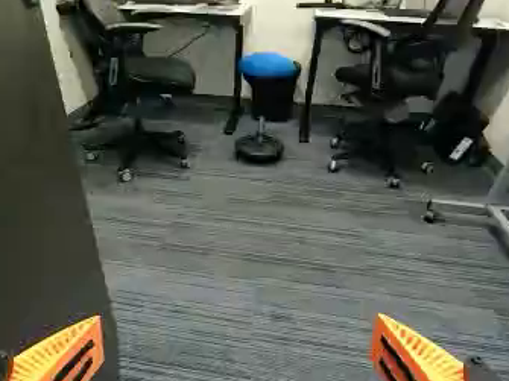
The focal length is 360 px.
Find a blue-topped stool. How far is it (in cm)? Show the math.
Position in the image: (269, 75)
Edges: (265, 163), (270, 52)
Size in the image = sqrt((270 - 265)**2 + (163 - 52)**2) = 111 px
Physical size ~ 63.0 cm
Distance from the camera = focal length * physical size / size in the image = 360 * 63.0 / 111 = 204.3 cm
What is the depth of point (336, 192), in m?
2.08
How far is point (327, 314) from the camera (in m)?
1.35
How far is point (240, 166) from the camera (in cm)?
231.0
